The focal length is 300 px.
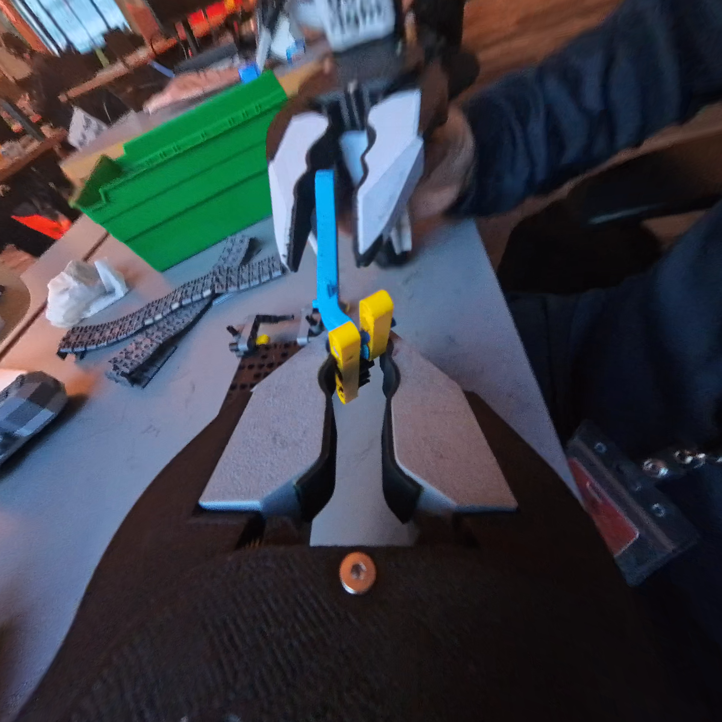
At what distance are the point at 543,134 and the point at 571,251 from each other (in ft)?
1.409

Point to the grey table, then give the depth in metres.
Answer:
(117, 449), 0.238 metres

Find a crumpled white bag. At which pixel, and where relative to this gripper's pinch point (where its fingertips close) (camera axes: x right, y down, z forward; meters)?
(82,289), offset (-0.337, -0.072, 0.214)

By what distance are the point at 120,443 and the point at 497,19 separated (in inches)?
182.33

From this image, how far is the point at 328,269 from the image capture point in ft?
0.402

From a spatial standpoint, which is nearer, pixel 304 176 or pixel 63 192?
pixel 304 176

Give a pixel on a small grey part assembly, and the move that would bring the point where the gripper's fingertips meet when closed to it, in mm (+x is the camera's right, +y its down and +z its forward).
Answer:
(251, 334), offset (-80, -4, 69)

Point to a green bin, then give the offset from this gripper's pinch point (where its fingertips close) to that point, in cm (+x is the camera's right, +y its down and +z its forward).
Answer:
(187, 175), offset (-19.0, -18.8, 18.0)

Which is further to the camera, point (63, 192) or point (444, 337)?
point (63, 192)

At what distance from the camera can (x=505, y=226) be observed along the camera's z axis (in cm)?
121.7

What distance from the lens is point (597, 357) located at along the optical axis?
0.232 metres

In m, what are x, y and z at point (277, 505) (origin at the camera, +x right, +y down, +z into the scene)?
(-0.018, 0.031, 0.065)

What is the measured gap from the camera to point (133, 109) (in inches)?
30.67

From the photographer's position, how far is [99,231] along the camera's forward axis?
1.871 feet

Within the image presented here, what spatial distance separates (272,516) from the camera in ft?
0.208

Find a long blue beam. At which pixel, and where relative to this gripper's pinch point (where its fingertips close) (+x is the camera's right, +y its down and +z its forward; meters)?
(326, 242), offset (-0.014, -0.034, -0.027)

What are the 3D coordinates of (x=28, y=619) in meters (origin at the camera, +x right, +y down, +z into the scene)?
(-0.197, 0.154, 0.180)

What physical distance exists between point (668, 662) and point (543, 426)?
13.8 centimetres

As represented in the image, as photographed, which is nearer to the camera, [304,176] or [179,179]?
[304,176]

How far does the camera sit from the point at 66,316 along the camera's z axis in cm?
36.7

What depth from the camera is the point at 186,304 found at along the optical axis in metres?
0.316

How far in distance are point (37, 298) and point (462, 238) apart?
2.035ft
